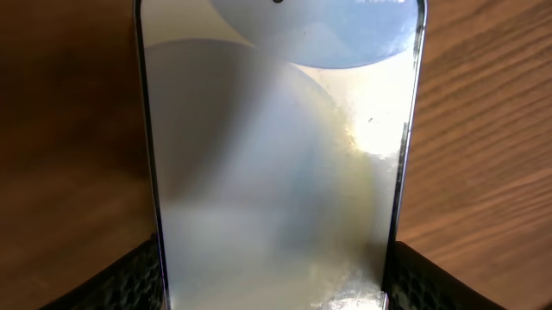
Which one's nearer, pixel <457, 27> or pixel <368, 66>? Pretty sure it's pixel <368, 66>.
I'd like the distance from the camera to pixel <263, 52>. It's roughly 2.8 inches from the lens.
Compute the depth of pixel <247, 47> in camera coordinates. 2.7 inches, roughly.
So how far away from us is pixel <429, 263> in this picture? Looks like 2.9 inches.
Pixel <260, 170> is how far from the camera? Depth: 3.0 inches.
